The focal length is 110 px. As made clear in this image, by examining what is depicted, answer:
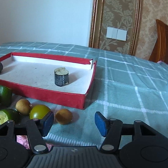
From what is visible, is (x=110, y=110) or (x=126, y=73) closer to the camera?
(x=110, y=110)

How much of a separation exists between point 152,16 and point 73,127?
1.169 m

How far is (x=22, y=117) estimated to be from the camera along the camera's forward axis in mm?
167

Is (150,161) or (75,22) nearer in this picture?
(150,161)

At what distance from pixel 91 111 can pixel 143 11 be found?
3.443 feet

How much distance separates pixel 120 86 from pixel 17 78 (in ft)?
0.927

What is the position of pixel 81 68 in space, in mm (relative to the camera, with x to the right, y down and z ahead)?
(-8, -48, 362)

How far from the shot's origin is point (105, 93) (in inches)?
10.60

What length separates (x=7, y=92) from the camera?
0.581 feet

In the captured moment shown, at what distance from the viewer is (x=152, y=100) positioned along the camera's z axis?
0.264m

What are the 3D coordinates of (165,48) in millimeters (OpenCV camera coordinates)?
(769, -332, 847)

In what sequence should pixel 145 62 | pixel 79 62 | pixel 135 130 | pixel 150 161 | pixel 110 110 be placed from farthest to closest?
pixel 145 62 → pixel 79 62 → pixel 110 110 → pixel 135 130 → pixel 150 161

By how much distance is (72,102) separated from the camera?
0.204m

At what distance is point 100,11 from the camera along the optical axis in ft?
2.381

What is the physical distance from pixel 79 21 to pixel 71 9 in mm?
130

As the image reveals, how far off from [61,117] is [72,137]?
35mm

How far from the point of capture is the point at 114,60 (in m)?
0.501

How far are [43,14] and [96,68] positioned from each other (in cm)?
72.5

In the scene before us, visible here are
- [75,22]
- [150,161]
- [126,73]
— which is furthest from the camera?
[75,22]

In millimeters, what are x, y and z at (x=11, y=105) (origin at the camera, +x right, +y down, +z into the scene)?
(-140, 41, 189)

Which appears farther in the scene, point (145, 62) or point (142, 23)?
point (142, 23)

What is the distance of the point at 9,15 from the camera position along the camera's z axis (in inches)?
27.85

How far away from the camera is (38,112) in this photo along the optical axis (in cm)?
15.3
